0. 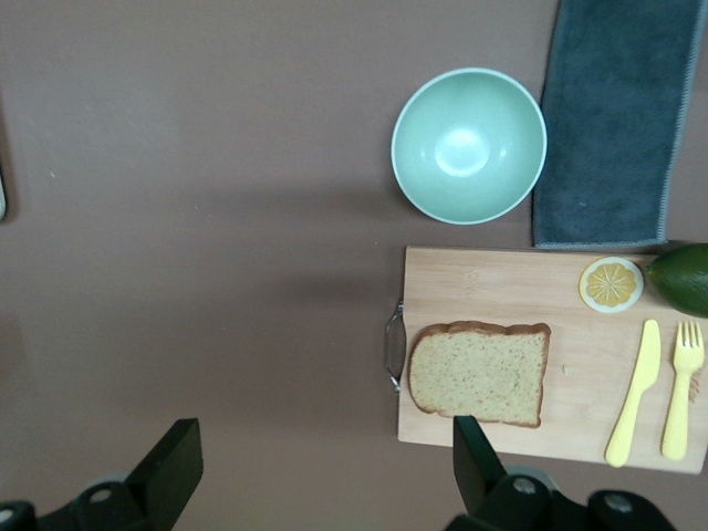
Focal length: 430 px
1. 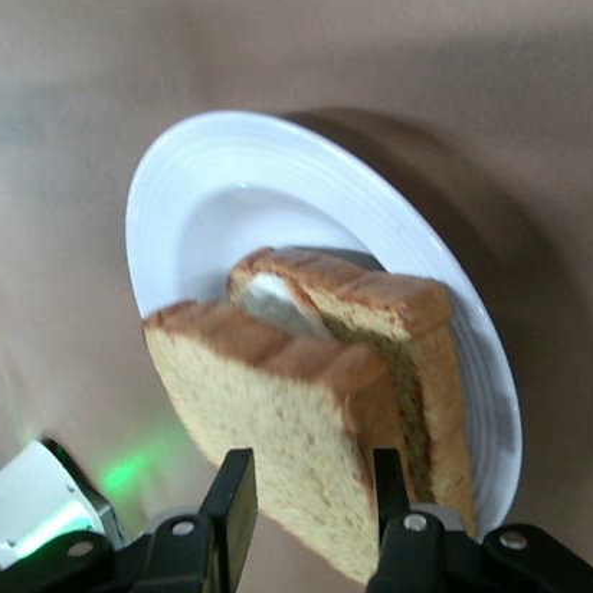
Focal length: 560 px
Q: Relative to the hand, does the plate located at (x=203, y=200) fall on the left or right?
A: left
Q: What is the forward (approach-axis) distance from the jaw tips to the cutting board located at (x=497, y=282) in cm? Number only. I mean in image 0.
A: 28.4
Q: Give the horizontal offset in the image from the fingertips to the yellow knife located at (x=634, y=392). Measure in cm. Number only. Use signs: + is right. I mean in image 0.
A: 30.8
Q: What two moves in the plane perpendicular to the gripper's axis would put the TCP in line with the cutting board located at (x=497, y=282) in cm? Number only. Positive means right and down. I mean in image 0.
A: (16.0, -1.1)
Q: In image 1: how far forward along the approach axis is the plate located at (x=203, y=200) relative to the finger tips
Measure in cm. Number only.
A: 8.7
